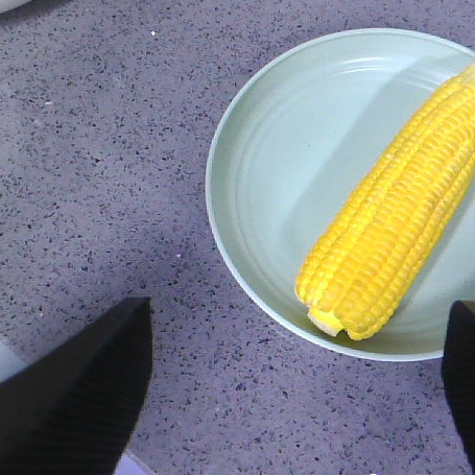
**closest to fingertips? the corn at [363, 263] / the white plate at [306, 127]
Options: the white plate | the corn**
the corn

